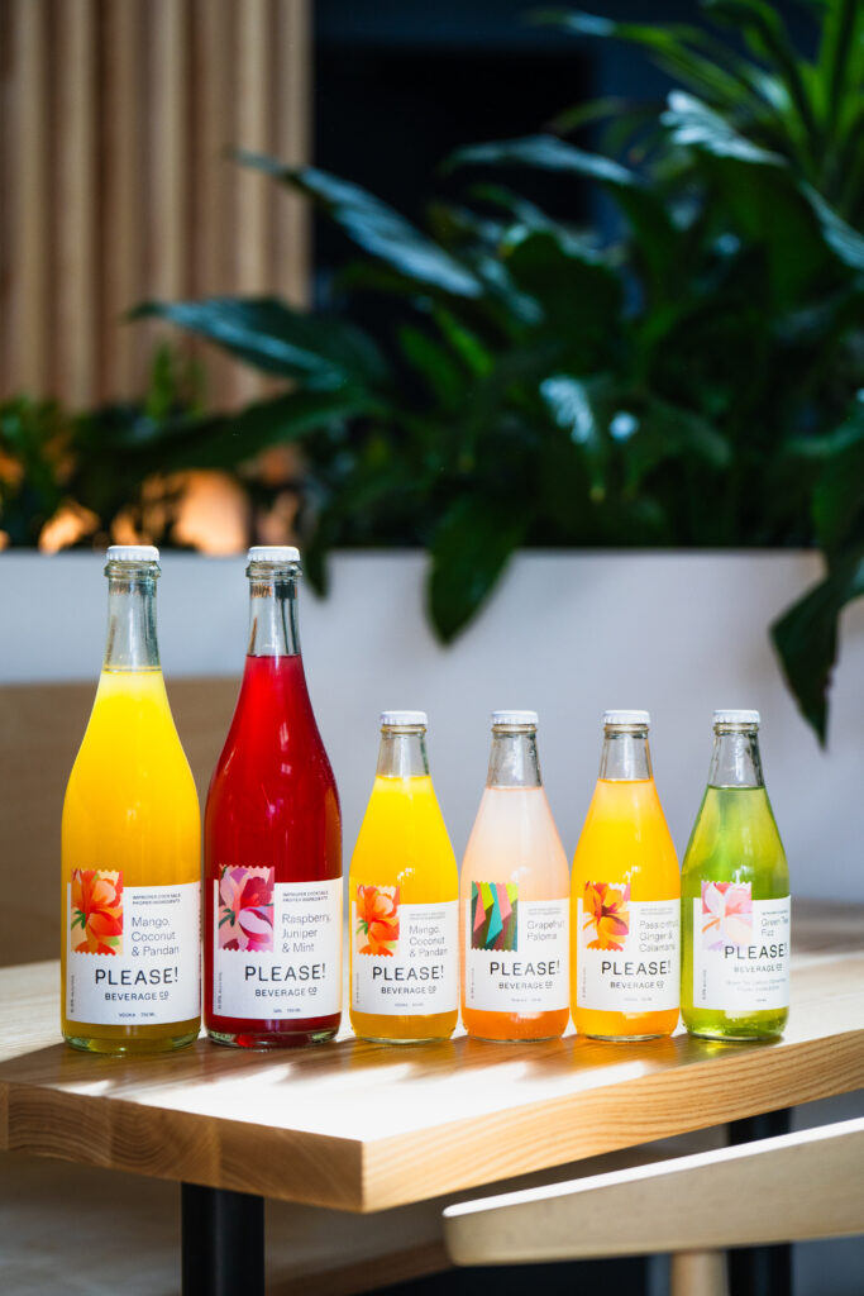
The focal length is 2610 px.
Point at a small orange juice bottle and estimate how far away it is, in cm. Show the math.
Pixel: (625, 896)
Edges: (625, 711), (625, 1038)
Size in the image = 1038 - 711 = 327 px
Real size ≈ 20.1 cm
Depth = focal length × real size / size in the image = 2610 × 20.1 / 327 = 160.4 cm
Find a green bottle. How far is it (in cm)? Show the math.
Pixel: (736, 899)
Edges: (734, 1038), (736, 711)
Size in the image = √((736 - 734)² + (1038 - 711)²) = 327 px
Real size ≈ 20.2 cm
Depth = focal length × real size / size in the image = 2610 × 20.2 / 327 = 161.2 cm
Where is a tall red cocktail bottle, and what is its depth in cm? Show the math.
Pixel: (273, 842)
Edges: (273, 1047), (277, 546)
Size in the image = √((277 - 273)² + (1047 - 546)²) = 501 px
Real size ≈ 30.4 cm
Depth = focal length × real size / size in the image = 2610 × 30.4 / 501 = 158.4 cm
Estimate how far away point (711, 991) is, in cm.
161.1
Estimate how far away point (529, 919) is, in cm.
159.5
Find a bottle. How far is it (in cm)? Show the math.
Pixel: (130, 844)
Edges: (130, 544), (130, 1049)
Size in the image = 1049 - 544 = 505 px
Real size ≈ 30.6 cm
Depth = focal length × real size / size in the image = 2610 × 30.6 / 505 = 158.2 cm
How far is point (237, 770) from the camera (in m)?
1.594
